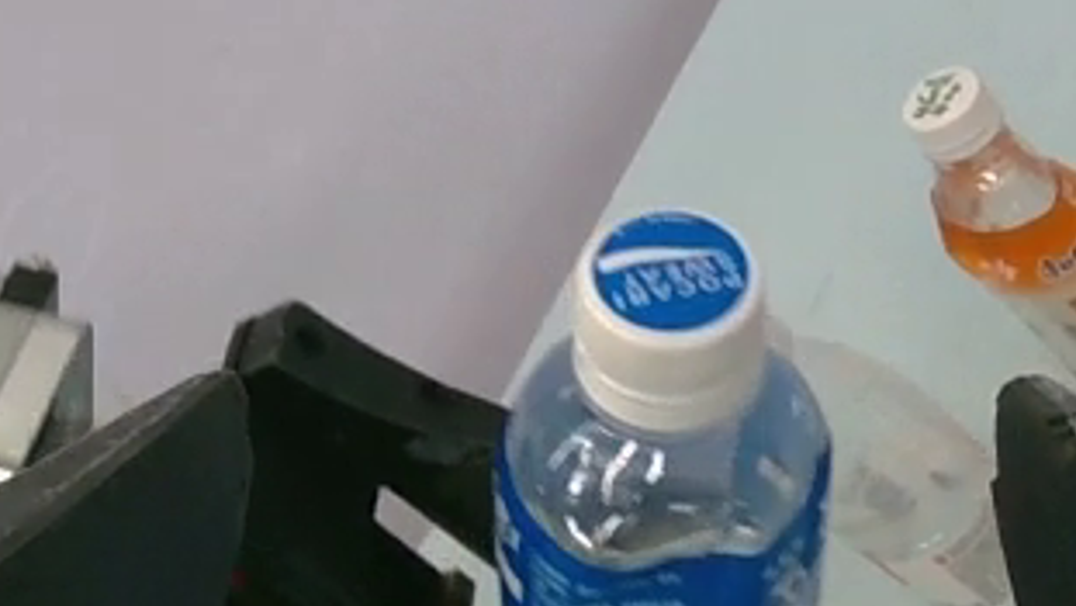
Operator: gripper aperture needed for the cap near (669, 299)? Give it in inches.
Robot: 1.1 inches
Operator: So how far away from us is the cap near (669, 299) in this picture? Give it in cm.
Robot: 20.5 centimeters
